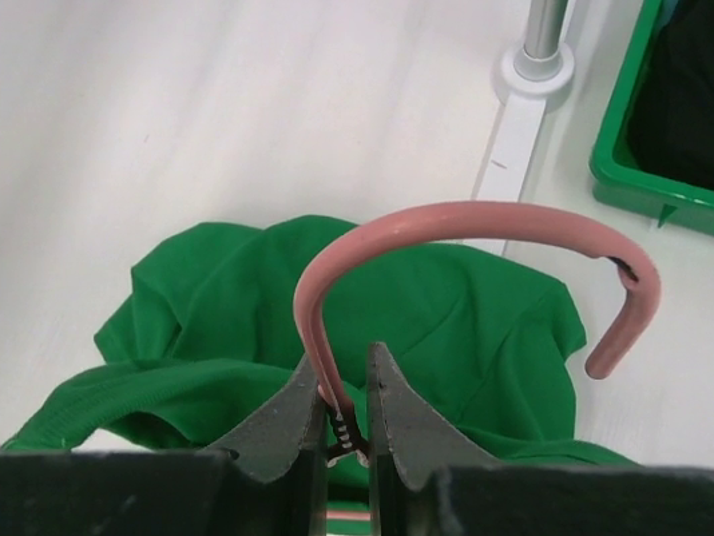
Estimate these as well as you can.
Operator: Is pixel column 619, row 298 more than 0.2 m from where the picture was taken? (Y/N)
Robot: Y.
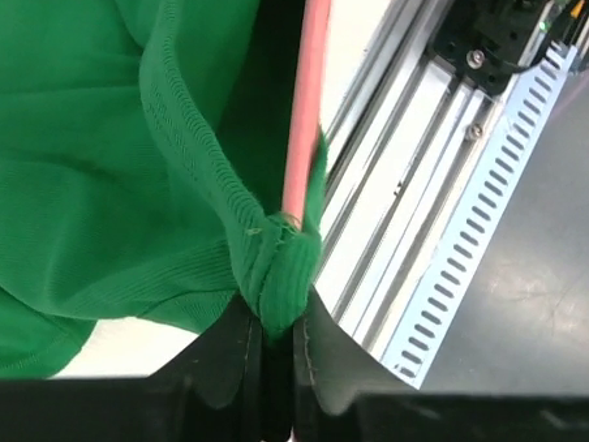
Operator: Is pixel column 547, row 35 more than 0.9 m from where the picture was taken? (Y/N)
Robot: N.
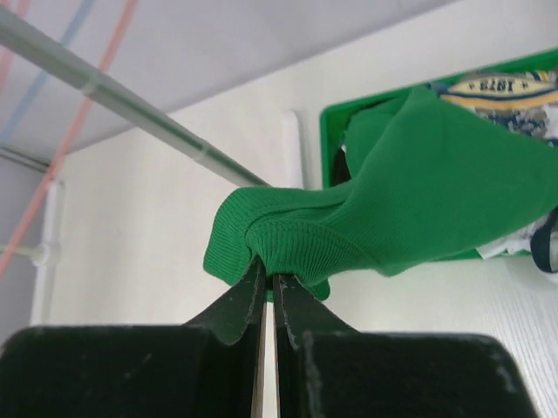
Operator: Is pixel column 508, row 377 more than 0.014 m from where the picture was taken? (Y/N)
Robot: Y.
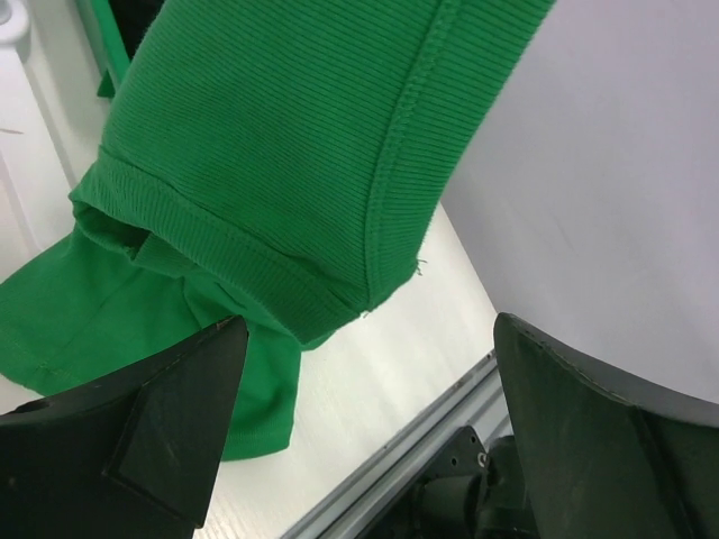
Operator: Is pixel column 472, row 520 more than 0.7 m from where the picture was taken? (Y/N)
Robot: N.
